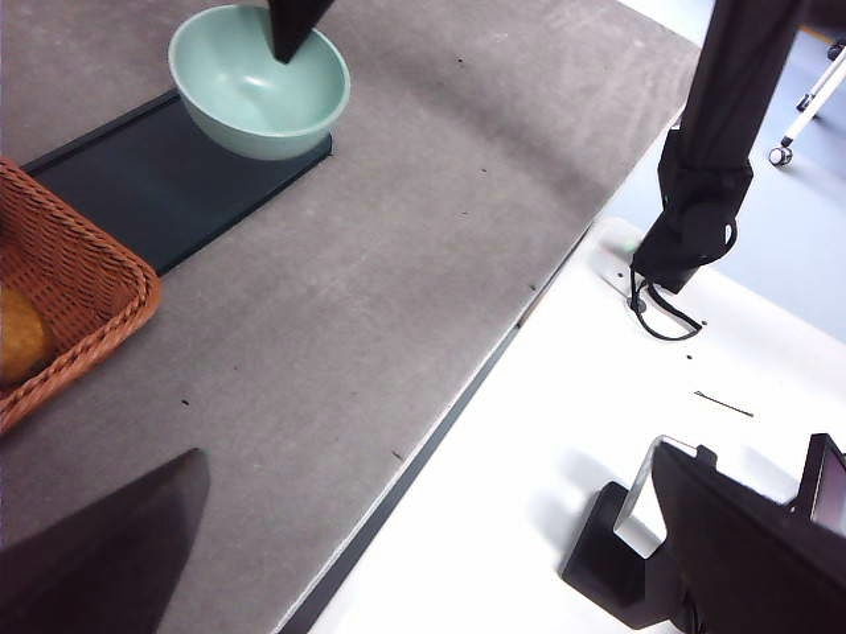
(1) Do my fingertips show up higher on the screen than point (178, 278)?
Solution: no
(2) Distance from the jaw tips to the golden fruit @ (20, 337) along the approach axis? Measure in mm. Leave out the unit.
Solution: 249
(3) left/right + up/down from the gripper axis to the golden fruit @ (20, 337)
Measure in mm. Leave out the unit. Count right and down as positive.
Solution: -263, 75
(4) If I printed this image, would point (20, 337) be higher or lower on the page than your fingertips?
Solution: higher
